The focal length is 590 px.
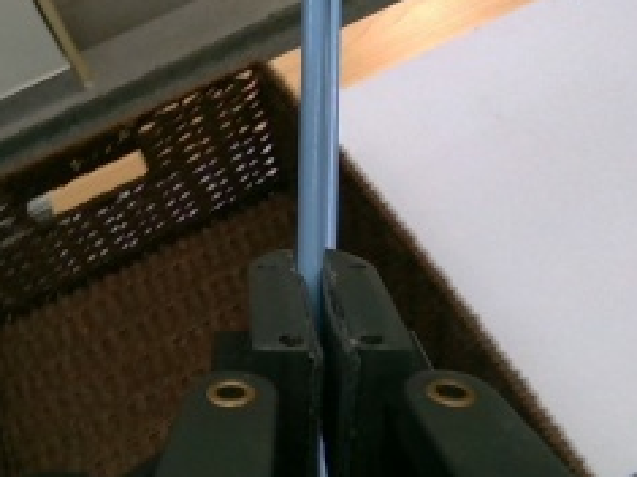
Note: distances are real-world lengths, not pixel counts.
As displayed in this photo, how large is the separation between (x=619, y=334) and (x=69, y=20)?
167.7cm

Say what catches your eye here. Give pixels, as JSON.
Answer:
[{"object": "blue wire", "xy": [318, 115]}]

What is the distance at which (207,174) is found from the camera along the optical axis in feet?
1.340

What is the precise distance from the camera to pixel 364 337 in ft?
0.272

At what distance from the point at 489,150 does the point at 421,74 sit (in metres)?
0.098

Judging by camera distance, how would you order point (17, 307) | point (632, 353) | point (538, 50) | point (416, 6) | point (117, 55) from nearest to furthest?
point (632, 353)
point (17, 307)
point (538, 50)
point (416, 6)
point (117, 55)

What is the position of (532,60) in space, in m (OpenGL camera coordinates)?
(0.172, 0.144, -0.511)

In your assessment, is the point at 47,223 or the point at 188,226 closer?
the point at 47,223

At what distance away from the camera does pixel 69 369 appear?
379 millimetres

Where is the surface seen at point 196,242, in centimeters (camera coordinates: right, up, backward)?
(-9.1, -0.3, -42.8)

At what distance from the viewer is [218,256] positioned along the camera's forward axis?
420mm

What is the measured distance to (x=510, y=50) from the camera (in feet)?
1.707

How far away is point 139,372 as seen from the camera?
37.5 centimetres

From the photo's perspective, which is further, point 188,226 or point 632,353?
point 188,226

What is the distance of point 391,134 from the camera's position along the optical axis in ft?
1.570

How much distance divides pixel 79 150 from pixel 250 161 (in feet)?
0.403

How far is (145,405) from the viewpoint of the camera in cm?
36.2

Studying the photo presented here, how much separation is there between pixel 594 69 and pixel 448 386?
19.36 inches
